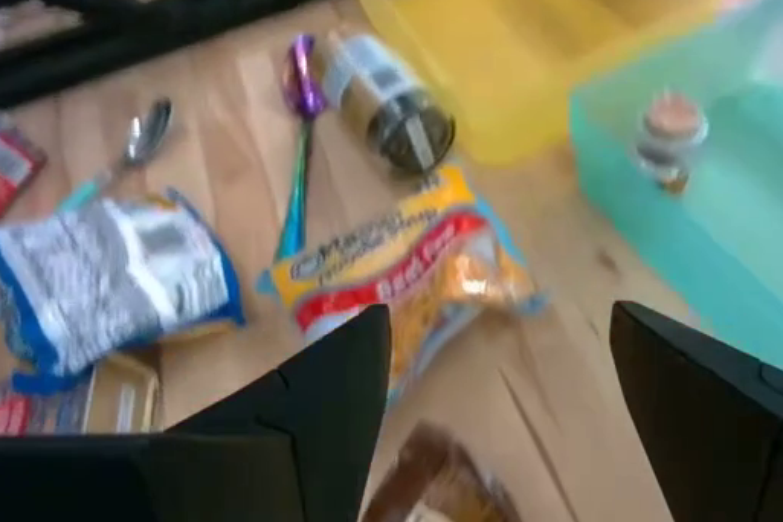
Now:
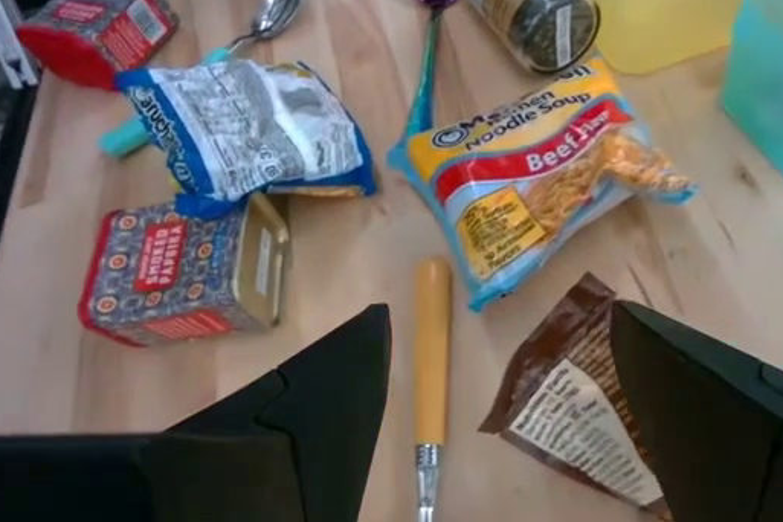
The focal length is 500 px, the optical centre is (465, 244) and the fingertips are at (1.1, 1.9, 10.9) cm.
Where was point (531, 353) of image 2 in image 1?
[384, 501]
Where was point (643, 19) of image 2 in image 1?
[485, 126]
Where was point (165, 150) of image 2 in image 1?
[2, 323]
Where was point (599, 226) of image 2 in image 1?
[468, 336]
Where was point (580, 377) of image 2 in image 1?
[436, 520]
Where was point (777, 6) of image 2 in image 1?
[604, 105]
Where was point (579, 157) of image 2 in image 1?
[424, 281]
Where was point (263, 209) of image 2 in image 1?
[123, 364]
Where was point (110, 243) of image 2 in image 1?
out of view
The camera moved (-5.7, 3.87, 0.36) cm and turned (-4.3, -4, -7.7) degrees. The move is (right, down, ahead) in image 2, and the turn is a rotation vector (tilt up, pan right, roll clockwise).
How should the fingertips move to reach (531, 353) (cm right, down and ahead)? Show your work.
Same point in image 1: (384, 501)
Lens distortion: small
Corrected for the turn = (384, 501) rotated by (4.3, 4, 7.7) degrees = (392, 443)
Shift in x = 392 - 531 = -139 px
Pixels from centre = 392 - 465 = -73 px
Depth = (focal length * move right - pixels from centre * move ahead) / shift = (500 * (-5.7) - (-73) * 0.36) / (-139) = (-2850 - (-26.28)) / (-139) = -2823.72 / (-139) = 20.3 cm
Right of the camera = (x - centre x) * depth / focal length = (531 - 465) * 20.3 / 500 = 2.7 cm
Down from the camera = (y - centre y) * depth / focal length = (353 - 244) * 20.3 / 500 = 4.4 cm
From the fingertips = (right, down, depth) - fingertips = (2.7, 4.4, 20.3) - (1.1, 1.9, 10.9) = (1.6, 2.5, 9.4) cm
Is that point where the fingertips would close? no
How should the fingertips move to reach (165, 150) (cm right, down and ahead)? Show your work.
Same point in image 1: (2, 323)
Lens distortion: small
Corrected for the turn = (2, 323) rotated by (4.3, 4, 7.7) degrees = (61, 225)
Shift in x = 61 - 165 = -104 px
Pixels from centre = 61 - 465 = -404 px
Depth = (focal length * move right - pixels from centre * move ahead) / shift = (500 * (-5.7) - (-404) * 0.36) / (-104) = (-2850 - (-145.44)) / (-104) = -2704.56 / (-104) = 26.0 cm
Right of the camera: about -15.8 cm
Down from the camera: about -5.0 cm
From the fingertips = (right, down, depth) - fingertips = (-15.8, -5.0, 26.0) - (1.1, 1.9, 10.9) = (-16.9, -6.9, 15.1) cm
Is that point where the fingertips would close? no
